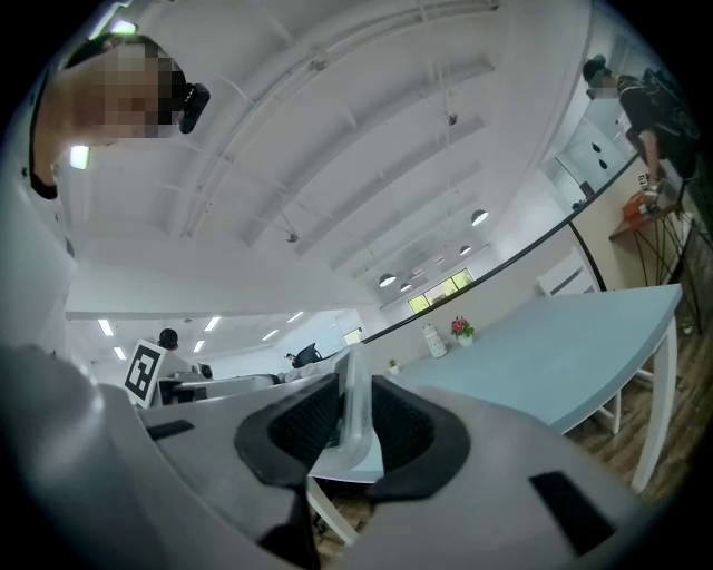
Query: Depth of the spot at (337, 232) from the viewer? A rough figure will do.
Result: 3.9 m
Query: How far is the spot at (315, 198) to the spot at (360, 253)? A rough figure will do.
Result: 2.3 m
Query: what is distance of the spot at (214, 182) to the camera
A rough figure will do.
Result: 1.5 m
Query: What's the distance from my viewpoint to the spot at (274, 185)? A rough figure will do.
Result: 2.2 m
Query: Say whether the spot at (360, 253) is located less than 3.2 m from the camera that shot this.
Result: nope
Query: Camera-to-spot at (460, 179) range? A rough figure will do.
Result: 3.6 m
